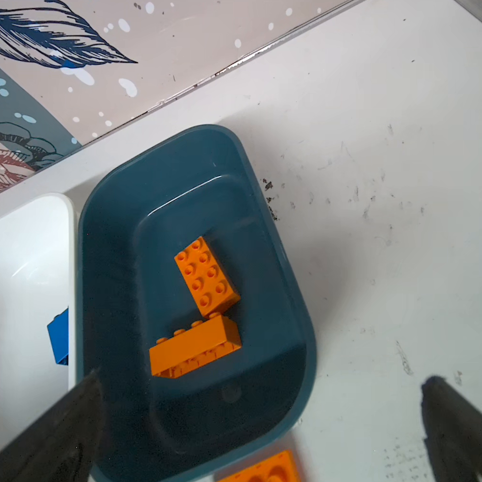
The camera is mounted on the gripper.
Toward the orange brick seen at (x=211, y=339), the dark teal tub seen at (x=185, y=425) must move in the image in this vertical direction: up.
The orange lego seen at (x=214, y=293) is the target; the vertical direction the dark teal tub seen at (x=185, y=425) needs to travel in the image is up.
